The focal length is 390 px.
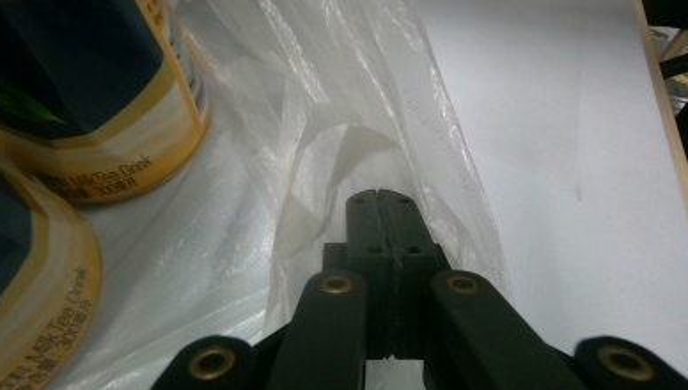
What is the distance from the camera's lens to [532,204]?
0.13 meters

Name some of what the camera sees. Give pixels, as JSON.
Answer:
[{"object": "clear plastic bag", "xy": [346, 126]}]

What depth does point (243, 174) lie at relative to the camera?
0.409 ft

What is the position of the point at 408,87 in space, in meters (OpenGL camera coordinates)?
(0.025, 0.041, -0.148)

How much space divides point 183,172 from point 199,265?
1.24 inches

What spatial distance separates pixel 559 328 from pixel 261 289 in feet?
0.28

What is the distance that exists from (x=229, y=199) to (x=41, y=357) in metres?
0.06

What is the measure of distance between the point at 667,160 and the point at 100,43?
0.19 m

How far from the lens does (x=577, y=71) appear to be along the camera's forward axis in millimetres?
168

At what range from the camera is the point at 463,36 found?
0.17 meters

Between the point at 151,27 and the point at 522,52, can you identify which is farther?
the point at 522,52

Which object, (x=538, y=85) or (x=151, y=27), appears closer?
(x=151, y=27)

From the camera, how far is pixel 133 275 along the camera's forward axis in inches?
4.07

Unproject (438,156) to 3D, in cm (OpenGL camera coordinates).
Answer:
(3.0, 1.2, -12.3)

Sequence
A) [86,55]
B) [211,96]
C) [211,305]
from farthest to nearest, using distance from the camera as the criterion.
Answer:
[211,96]
[211,305]
[86,55]

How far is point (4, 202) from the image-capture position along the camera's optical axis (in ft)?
0.23

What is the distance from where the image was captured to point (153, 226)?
0.11 metres

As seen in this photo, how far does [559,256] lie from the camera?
12.0cm
